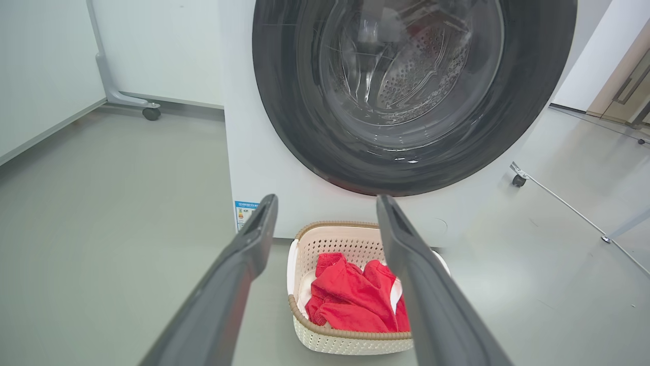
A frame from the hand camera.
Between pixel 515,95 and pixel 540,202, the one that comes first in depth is pixel 515,95.
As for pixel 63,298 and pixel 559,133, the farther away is pixel 559,133.
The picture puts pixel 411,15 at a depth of 37.2 centimetres.
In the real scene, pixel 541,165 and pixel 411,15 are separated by 146.5 centimetres, point to point.
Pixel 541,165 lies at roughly 135.3 centimetres from the camera.
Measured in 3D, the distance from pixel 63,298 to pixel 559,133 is 288.0 centimetres.
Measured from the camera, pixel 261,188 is 55.2 centimetres away.
